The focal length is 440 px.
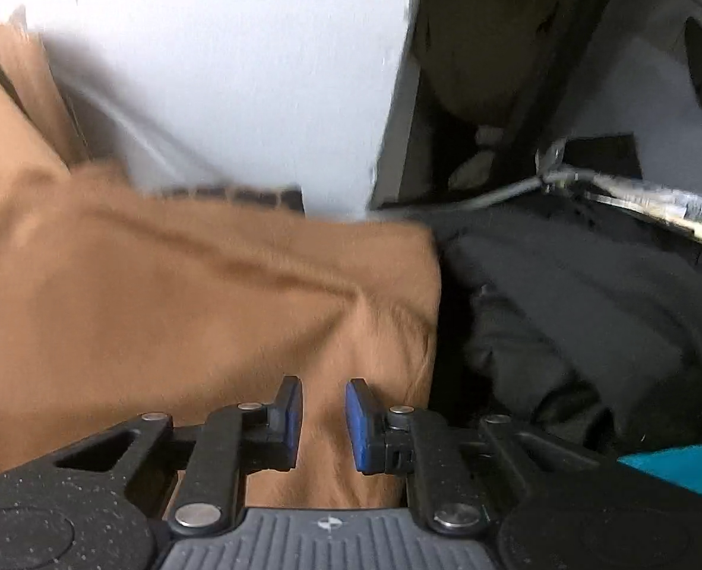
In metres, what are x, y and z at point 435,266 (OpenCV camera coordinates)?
(0.042, -0.009, 0.216)

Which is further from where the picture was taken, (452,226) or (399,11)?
(452,226)

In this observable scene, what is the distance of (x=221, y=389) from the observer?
0.594 feet

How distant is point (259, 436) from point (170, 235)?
15.0 centimetres

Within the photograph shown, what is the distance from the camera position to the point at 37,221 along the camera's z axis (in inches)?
7.98

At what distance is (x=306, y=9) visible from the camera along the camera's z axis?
19.1 centimetres

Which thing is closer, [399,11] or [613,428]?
[613,428]

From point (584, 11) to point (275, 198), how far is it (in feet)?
0.88

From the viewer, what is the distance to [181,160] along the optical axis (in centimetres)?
28.3

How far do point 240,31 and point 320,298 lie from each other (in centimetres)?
14.9

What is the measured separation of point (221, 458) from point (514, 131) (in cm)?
38.3

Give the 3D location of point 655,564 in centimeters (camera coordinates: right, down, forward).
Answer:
(4.2, 3.8, 4.0)

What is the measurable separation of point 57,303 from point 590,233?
10.24 inches

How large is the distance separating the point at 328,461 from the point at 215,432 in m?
0.10

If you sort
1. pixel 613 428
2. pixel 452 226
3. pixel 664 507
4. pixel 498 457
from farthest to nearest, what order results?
pixel 452 226 → pixel 613 428 → pixel 498 457 → pixel 664 507

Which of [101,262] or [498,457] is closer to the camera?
[498,457]

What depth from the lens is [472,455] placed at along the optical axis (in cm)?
8.1

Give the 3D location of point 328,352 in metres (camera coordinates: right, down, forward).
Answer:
(-0.010, 0.030, 0.194)

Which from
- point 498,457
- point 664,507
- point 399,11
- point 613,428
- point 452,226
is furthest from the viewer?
point 452,226

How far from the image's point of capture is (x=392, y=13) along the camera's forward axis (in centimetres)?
19.1

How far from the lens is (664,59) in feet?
0.89

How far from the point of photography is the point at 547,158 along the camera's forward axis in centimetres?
35.5

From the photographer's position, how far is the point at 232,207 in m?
0.23
